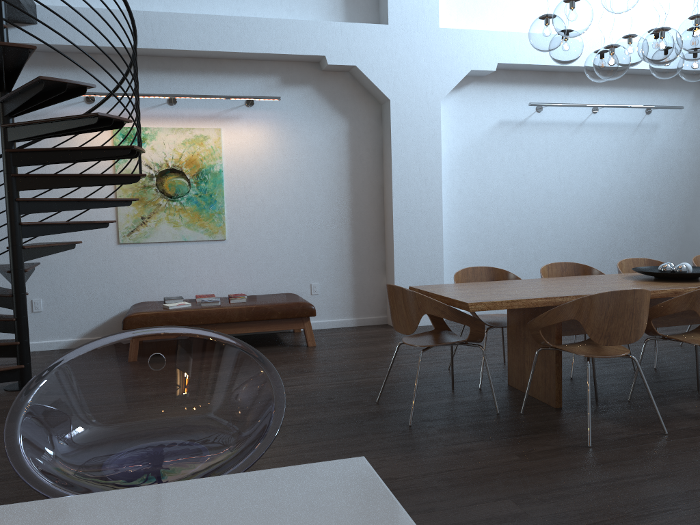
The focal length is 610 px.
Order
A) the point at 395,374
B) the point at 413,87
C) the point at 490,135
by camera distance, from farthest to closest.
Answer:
the point at 490,135 > the point at 413,87 > the point at 395,374

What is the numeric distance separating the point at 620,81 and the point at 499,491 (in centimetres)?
666

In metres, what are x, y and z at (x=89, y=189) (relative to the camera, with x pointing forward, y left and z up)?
(6.22, 2.67, 0.75)

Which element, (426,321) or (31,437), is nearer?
(31,437)

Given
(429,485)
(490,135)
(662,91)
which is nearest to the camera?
(429,485)

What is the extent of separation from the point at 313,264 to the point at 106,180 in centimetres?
259

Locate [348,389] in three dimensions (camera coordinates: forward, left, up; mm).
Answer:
(4450, 8, -936)

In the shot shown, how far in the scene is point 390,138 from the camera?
6.73 m

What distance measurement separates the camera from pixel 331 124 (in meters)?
6.83

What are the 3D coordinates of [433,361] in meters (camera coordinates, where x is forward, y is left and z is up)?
(5.25, -0.72, -0.86)

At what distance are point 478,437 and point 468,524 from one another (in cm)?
100

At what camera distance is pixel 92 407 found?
52.1 inches

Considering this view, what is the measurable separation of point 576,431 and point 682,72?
9.95 ft

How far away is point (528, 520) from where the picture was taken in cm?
249

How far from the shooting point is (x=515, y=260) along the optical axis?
7547 mm

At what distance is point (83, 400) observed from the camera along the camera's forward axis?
51.7 inches

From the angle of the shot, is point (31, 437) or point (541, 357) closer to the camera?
point (31, 437)

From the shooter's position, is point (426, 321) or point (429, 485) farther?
point (426, 321)

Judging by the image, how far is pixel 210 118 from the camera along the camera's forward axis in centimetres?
648

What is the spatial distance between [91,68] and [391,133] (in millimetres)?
3179

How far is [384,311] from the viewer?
7137 mm

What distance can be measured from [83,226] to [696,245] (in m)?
7.64

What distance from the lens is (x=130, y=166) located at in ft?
20.7
